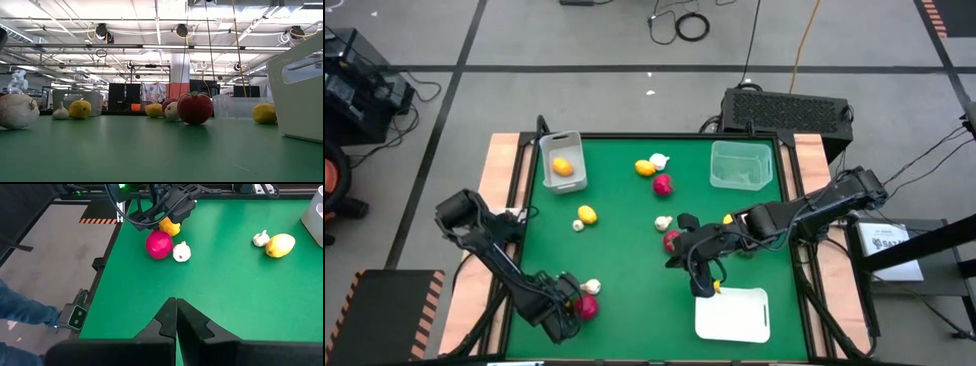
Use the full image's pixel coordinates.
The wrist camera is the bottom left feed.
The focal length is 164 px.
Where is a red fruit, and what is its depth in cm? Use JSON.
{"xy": [158, 244], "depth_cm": 37.9}
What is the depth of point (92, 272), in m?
1.471
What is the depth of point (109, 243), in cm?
47.6
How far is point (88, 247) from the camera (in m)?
1.637
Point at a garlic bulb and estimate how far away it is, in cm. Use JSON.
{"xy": [182, 251], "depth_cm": 38.4}
